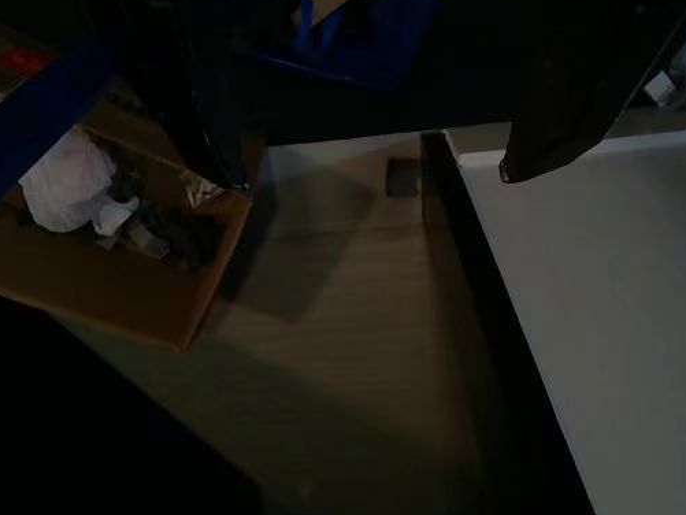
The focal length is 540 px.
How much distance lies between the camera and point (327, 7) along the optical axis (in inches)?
23.66

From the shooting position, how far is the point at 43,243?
72.8 centimetres

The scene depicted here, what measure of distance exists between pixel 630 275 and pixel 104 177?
56.7 centimetres

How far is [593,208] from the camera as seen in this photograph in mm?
582

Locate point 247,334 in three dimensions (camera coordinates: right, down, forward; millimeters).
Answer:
(-168, 134, 949)

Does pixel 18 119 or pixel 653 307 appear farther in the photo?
pixel 653 307

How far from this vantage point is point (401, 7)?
0.644m

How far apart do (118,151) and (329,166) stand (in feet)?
0.931

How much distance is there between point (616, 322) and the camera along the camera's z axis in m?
0.458

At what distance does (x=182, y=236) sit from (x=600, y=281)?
20.27 inches

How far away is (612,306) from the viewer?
47.2 centimetres

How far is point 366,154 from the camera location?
0.760 m

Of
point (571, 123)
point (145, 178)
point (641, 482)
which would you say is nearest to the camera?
point (571, 123)

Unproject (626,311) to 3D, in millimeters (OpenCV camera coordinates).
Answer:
(237, 45, 466)

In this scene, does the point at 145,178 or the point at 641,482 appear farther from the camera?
the point at 145,178

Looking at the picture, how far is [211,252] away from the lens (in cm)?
78.5

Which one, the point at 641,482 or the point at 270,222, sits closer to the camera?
the point at 641,482

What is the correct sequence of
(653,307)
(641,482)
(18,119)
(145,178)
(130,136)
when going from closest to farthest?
(18,119)
(641,482)
(653,307)
(130,136)
(145,178)

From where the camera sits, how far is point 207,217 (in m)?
0.785

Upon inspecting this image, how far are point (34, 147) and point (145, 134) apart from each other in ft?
1.412

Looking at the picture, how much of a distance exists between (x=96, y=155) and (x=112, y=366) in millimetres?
469

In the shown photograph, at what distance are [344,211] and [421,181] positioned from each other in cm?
12.2

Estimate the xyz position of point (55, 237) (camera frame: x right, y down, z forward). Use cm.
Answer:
(-39.9, -2.8, 74.1)
